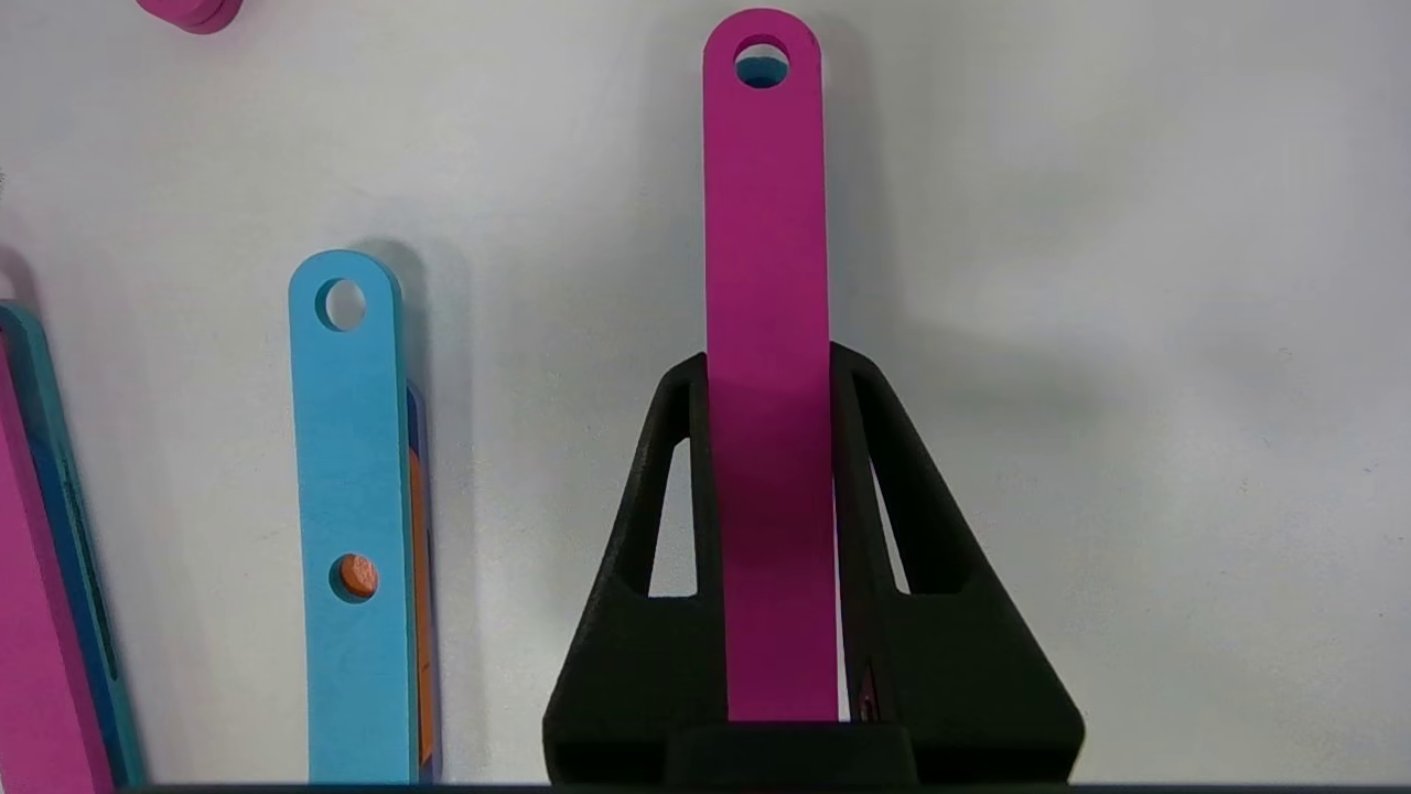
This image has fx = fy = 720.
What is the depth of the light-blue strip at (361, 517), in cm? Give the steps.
True size ≈ 2.1 cm
Edge pixels: (301, 520), (410, 515)
Size in the image = sqrt((410 - 301)^2 + (520 - 515)^2) = 109 px
Depth = focal length * true size / size in the image = 720 * 2.1 / 109 = 13.9 cm
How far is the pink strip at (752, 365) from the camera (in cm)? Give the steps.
True size ≈ 2.0 cm
Edge pixels: (705, 367), (829, 363)
Size in the image = sqrt((829 - 705)^2 + (367 - 363)^2) = 124 px
Depth = focal length * true size / size in the image = 720 * 2.0 / 124 = 11.6 cm
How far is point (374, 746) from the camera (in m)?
0.132
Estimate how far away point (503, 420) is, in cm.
13.8
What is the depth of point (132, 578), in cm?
14.7
